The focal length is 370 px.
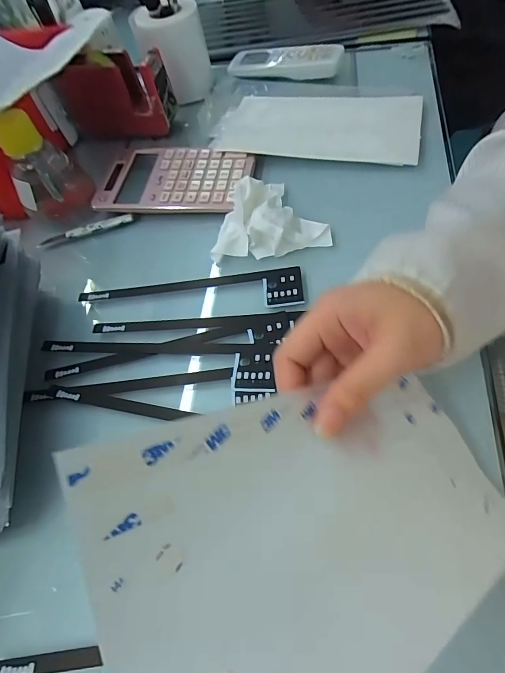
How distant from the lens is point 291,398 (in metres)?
0.198

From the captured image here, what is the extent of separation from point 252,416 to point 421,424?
12.4 cm

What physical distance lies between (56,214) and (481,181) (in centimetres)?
44.5

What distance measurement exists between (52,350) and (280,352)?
0.249 m

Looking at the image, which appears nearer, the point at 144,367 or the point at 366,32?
the point at 144,367

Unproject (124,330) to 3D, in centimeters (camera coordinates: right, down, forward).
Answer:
(-11.9, -0.3, 36.2)

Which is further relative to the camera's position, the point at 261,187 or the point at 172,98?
the point at 172,98

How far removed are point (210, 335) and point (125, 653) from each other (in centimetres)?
24.7

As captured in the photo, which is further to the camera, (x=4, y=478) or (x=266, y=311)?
(x=266, y=311)

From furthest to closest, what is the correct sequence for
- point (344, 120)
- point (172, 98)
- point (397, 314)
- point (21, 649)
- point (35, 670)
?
point (172, 98)
point (344, 120)
point (21, 649)
point (35, 670)
point (397, 314)

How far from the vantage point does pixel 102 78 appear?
1.670ft

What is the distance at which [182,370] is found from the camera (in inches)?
12.87

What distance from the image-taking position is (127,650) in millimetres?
116

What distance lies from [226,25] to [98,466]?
1.084 meters

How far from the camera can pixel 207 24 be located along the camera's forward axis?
897 mm

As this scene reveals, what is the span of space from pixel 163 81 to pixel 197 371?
39.9 centimetres

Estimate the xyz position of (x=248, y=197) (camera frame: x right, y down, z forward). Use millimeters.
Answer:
(-2, -130, 377)

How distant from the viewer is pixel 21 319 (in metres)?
0.352

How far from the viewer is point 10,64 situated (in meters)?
0.575

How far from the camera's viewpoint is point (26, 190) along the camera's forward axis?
437 mm

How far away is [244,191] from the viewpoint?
1.242ft

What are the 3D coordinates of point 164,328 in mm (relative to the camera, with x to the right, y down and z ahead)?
(-80, -4, 355)

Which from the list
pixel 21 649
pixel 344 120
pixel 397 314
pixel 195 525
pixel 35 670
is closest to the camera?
pixel 195 525
